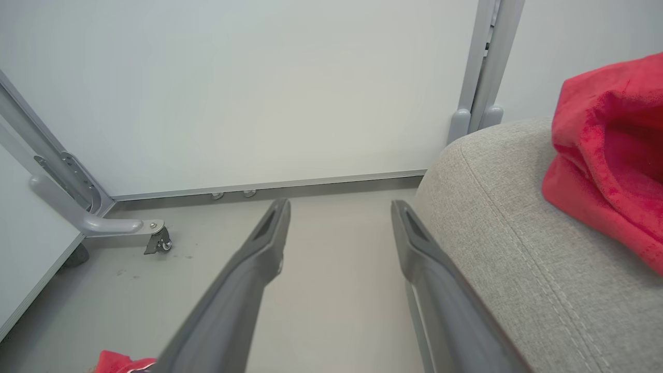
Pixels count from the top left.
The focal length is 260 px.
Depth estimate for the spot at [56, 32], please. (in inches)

Roughly 17.3 inches from the viewpoint.

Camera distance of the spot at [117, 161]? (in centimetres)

It's 63.3 centimetres away.

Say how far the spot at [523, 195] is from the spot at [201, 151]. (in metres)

0.636 metres

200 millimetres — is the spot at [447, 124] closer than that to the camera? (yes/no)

No

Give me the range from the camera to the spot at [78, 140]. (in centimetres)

The spot at [78, 140] sits about 59.2 centimetres away.

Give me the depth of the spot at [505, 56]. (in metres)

That's 0.479 metres.

